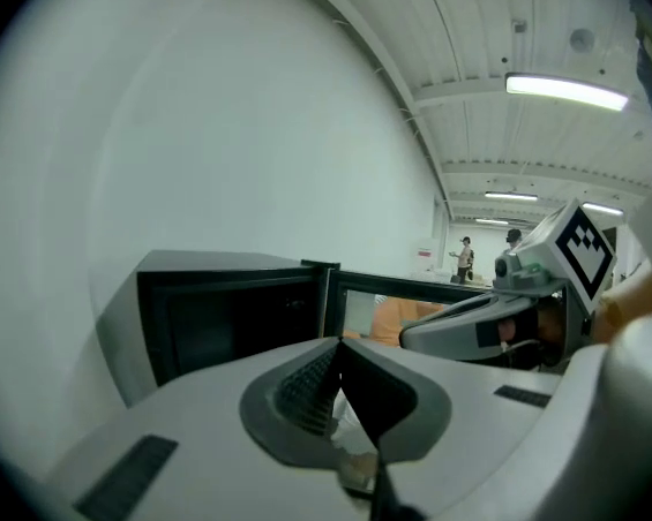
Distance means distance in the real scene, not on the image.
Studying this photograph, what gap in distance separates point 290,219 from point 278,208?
76 mm

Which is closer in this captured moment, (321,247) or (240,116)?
(240,116)

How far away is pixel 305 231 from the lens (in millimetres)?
825

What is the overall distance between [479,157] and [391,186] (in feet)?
7.67

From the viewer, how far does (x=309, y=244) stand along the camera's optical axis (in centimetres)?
86.5

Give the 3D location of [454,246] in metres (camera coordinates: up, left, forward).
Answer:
(0.365, -3.461, 4.043)

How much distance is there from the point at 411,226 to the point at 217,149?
2136 millimetres

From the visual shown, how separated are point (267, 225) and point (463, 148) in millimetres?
3165

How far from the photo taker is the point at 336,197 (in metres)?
0.95

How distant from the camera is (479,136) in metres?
1.59

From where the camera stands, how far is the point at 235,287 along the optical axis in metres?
0.28

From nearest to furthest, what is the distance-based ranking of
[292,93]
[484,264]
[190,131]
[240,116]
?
[190,131] < [240,116] < [292,93] < [484,264]

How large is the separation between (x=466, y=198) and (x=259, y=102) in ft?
15.53

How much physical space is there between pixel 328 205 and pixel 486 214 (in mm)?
4985

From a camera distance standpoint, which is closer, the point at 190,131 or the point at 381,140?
the point at 190,131

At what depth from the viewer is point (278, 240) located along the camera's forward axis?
2.384 feet

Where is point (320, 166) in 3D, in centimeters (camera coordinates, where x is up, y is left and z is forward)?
(47.9, 3.3, 81.8)

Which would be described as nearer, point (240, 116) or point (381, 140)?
point (240, 116)

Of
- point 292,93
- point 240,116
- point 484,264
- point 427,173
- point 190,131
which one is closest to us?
point 190,131

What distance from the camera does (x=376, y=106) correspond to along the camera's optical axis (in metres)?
1.11

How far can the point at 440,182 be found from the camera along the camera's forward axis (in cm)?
310.4

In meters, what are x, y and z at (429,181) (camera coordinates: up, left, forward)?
(1.394, -1.830, 2.615)

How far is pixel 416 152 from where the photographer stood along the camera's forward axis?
6.220ft
